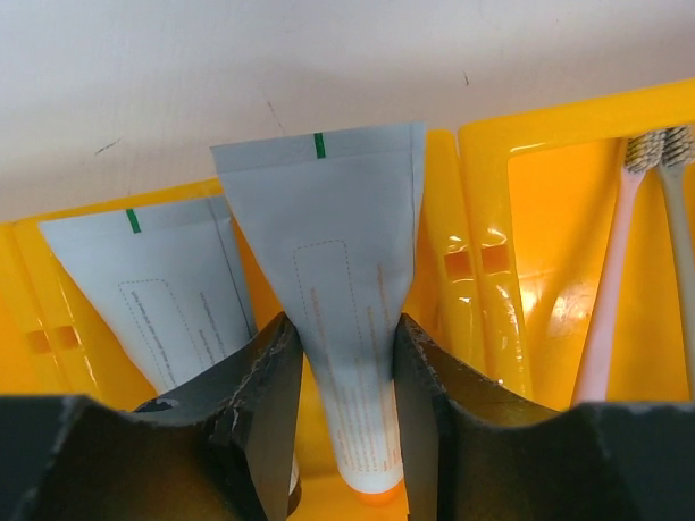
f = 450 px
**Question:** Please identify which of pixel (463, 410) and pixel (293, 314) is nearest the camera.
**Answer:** pixel (463, 410)

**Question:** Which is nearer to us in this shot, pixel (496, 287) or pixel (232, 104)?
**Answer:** pixel (496, 287)

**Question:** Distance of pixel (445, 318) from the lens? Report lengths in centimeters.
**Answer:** 12.0 cm

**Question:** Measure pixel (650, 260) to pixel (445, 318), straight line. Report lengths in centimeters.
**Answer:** 11.6 cm

